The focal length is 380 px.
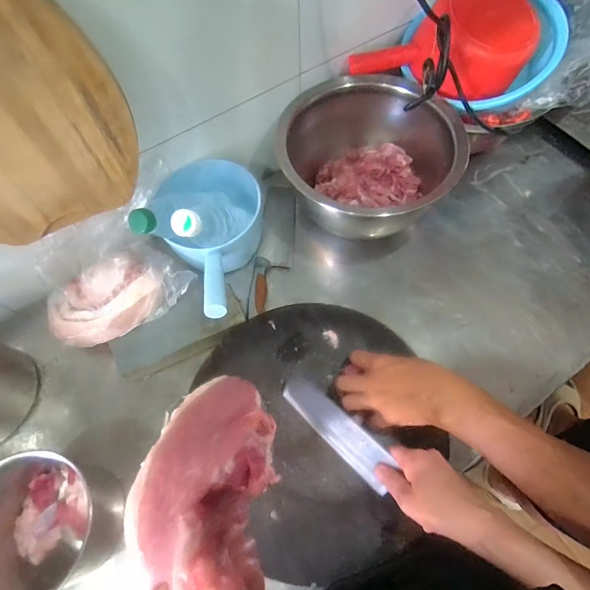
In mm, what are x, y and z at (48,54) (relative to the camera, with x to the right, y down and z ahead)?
(-219, -214, 336)

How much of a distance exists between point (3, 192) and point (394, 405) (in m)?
0.491

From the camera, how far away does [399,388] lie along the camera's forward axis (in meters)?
0.422

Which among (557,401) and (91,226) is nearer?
(91,226)

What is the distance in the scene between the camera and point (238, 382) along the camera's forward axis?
408 mm

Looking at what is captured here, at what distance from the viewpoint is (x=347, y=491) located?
470 mm

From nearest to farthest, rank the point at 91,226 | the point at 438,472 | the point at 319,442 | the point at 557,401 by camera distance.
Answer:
the point at 438,472, the point at 319,442, the point at 91,226, the point at 557,401

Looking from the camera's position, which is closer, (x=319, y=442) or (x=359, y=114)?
(x=319, y=442)

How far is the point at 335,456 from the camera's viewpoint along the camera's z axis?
486 millimetres

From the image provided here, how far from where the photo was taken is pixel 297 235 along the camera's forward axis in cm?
68.7

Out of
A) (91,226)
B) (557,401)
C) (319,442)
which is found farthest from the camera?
(557,401)

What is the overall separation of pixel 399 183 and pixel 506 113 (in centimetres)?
20.8

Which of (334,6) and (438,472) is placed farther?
(334,6)

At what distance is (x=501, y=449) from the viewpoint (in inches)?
13.66

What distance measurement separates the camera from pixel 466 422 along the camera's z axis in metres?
0.374

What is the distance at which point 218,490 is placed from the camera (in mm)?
288

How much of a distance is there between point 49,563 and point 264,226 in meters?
0.575

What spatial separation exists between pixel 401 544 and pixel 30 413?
54.5 cm

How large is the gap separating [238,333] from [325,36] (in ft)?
1.565

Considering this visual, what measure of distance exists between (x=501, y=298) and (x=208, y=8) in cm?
59.4

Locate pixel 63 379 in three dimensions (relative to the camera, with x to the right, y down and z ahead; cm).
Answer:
(-36.1, 13.1, 58.9)

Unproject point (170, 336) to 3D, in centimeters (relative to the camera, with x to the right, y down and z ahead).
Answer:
(-18.4, 6.1, 55.9)

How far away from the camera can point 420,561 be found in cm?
40.9
